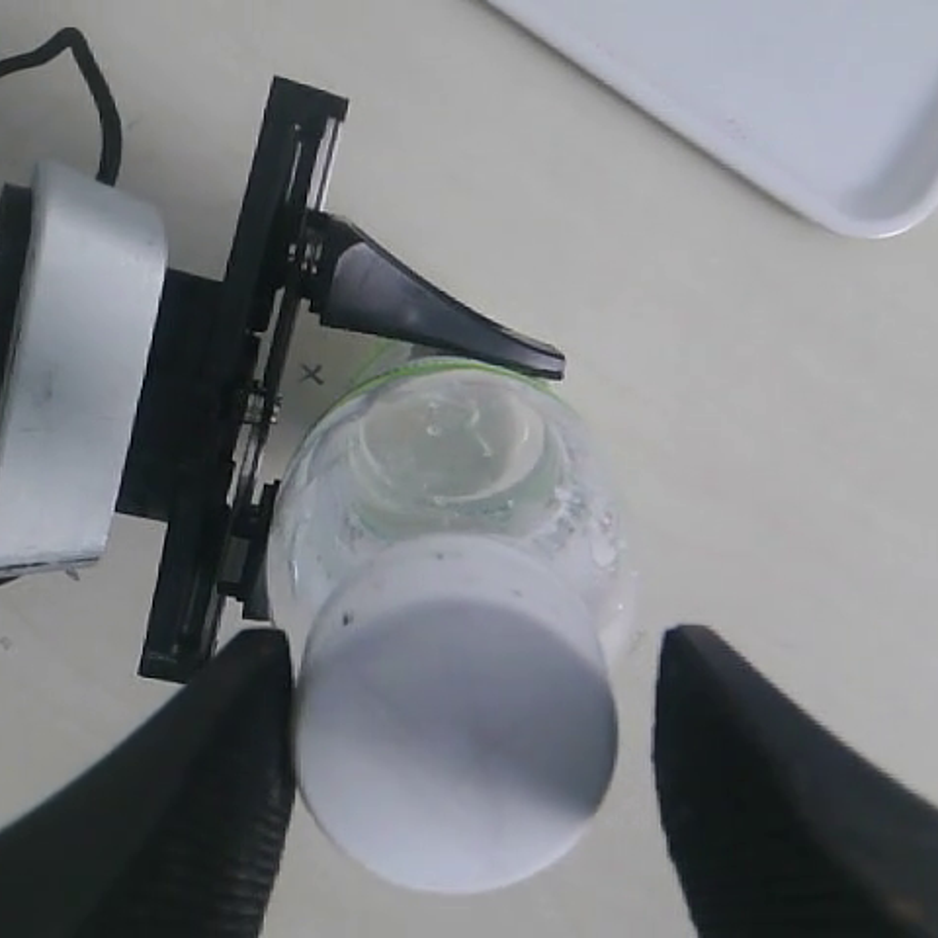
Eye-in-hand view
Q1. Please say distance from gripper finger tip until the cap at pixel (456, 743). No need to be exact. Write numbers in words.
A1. two centimetres

